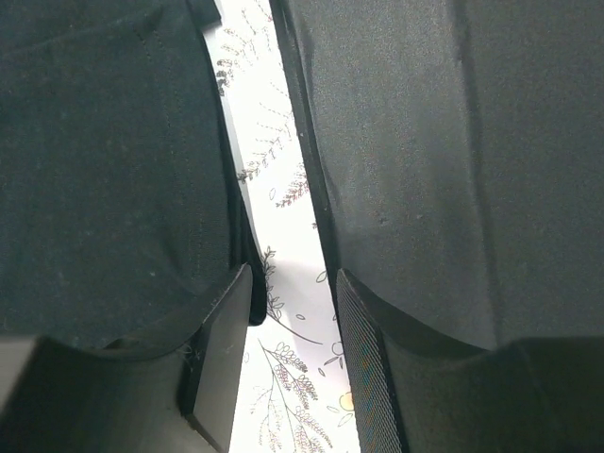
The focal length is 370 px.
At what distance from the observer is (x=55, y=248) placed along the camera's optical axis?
167 millimetres

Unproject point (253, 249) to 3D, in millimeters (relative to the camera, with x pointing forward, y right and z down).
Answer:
(163, -18, 9)

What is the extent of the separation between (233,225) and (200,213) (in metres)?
0.015

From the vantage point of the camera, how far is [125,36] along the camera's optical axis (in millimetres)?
145

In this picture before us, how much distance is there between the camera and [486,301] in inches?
6.47

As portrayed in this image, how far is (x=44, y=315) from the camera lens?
0.175 meters

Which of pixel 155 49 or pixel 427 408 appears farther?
pixel 155 49

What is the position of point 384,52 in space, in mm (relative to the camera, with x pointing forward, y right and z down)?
(143, 35, -69)

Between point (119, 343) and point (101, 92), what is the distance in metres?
0.119

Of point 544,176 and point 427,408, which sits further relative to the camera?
point 544,176

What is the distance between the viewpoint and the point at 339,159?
0.153 m

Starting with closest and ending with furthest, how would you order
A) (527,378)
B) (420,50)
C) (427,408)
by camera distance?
(527,378) → (427,408) → (420,50)

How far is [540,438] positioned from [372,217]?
0.131 meters

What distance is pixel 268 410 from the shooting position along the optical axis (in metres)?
0.181

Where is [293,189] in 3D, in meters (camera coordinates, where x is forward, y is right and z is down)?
(0.157, -0.001, -0.017)

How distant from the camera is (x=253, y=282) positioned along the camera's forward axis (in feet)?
0.546

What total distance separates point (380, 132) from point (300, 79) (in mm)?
39

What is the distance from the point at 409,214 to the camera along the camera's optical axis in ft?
0.516

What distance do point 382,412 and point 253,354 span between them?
115 mm

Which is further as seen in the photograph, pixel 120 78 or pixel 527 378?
pixel 120 78

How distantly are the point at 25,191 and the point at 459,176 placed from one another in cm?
18.8

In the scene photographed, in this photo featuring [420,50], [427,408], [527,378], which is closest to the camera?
[527,378]

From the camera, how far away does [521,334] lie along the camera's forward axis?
16.7cm
